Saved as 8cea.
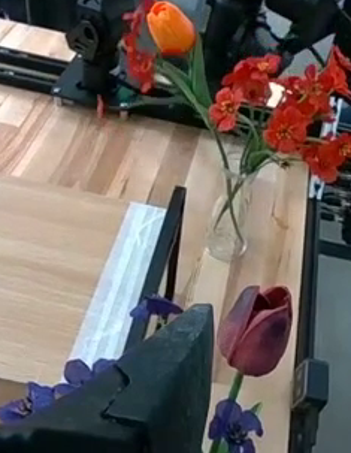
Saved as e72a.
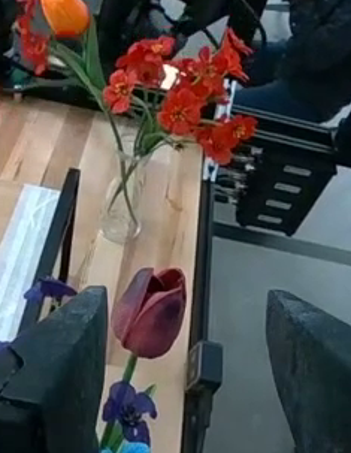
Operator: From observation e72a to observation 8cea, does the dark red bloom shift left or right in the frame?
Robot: right
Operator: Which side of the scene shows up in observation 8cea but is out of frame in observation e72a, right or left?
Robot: left
